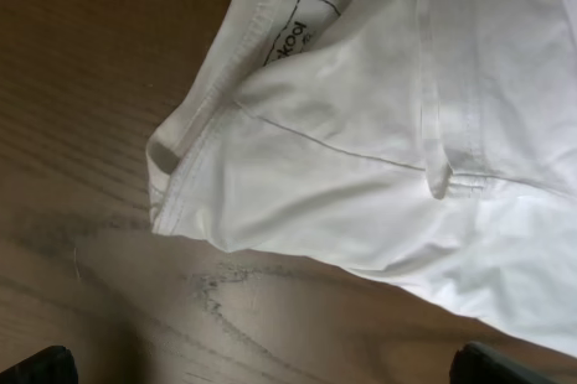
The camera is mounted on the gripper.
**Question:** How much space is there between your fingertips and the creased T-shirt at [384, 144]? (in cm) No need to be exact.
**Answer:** 13 centimetres

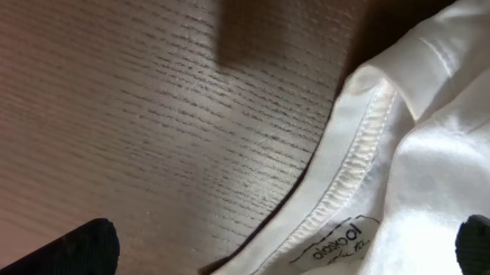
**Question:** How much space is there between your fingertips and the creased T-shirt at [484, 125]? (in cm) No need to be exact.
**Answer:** 7 centimetres

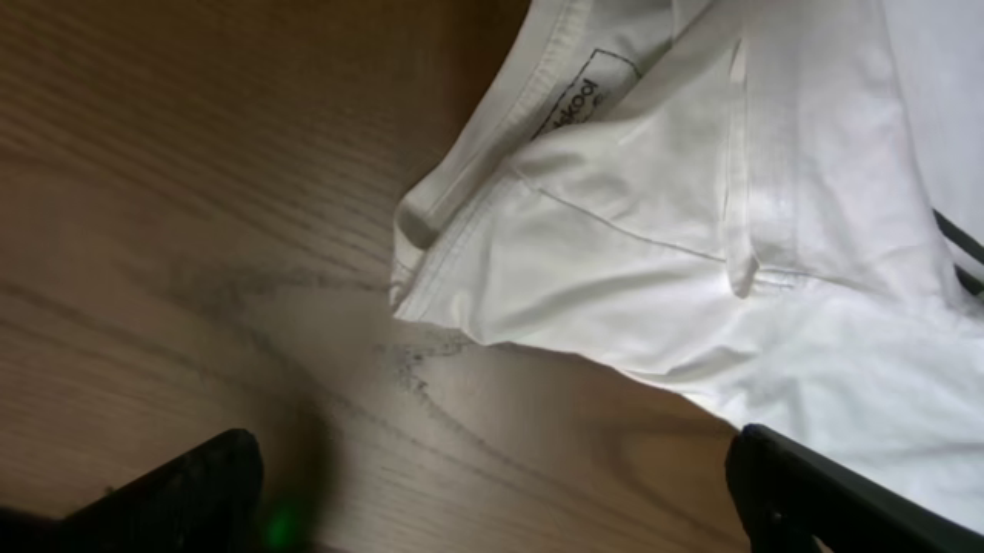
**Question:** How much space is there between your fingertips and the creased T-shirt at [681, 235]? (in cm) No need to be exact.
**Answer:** 14 centimetres

